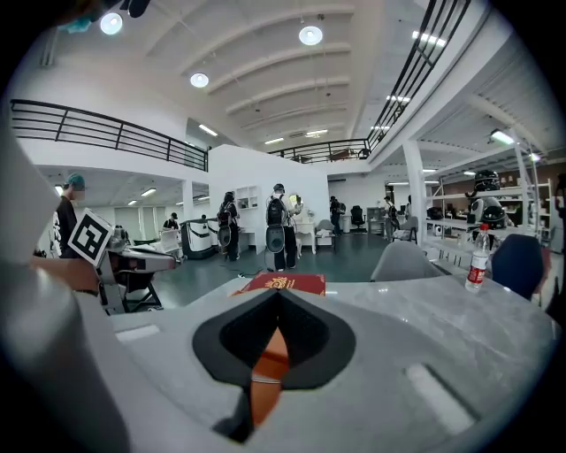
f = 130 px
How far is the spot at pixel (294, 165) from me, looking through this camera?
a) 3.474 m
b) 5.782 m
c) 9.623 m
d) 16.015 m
a)
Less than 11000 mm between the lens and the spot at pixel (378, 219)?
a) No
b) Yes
b)
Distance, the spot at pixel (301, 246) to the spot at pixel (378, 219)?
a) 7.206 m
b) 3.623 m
b)
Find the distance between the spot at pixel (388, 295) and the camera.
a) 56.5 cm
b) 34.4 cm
b)
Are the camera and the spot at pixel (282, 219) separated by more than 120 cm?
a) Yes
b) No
a)
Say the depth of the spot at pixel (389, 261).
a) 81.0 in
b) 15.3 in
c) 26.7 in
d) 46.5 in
c)
